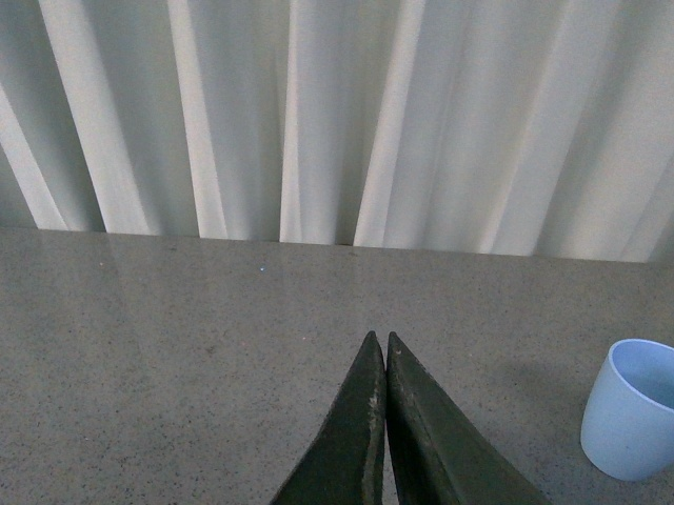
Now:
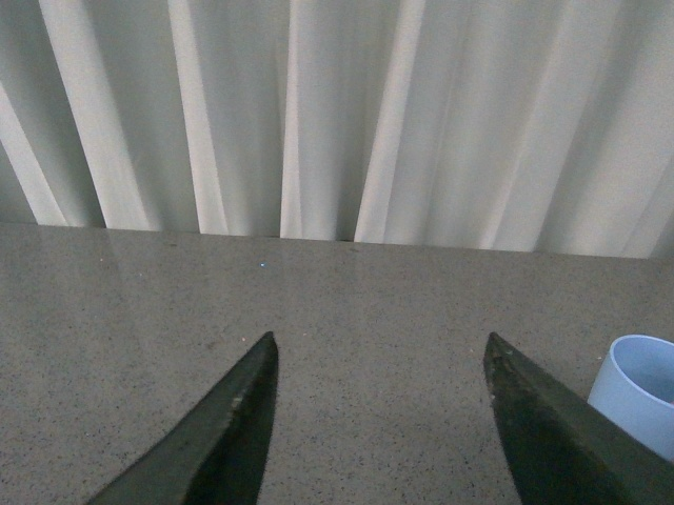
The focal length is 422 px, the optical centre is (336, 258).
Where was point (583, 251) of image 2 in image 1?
[582, 255]
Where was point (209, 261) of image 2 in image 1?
[208, 265]
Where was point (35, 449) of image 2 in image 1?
[34, 454]
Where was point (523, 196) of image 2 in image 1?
[522, 200]
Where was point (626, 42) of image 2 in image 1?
[623, 48]
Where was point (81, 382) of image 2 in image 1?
[81, 386]
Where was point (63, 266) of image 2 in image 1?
[63, 270]
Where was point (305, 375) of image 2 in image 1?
[305, 379]
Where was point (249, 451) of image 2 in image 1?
on the gripper
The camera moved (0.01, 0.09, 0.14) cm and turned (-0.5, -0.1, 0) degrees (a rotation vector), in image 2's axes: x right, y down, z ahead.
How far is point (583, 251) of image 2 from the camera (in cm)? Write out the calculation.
In image 1: (582, 255)
Lens distortion: small
With the camera's turn undone = (582, 255) rotated by (0.5, 0.1, 0) degrees = (583, 251)
Shift in x = 583 - 583 = 0 px, too small to triangulate
Depth ~ 67.7 cm
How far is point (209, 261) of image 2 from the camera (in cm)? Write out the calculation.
In image 1: (208, 265)
Lens distortion: small
With the camera's turn undone = (208, 265) rotated by (0.5, 0.1, 0) degrees = (209, 261)
Shift in x = 209 - 209 = 0 px, too small to triangulate
Depth ~ 62.1 cm
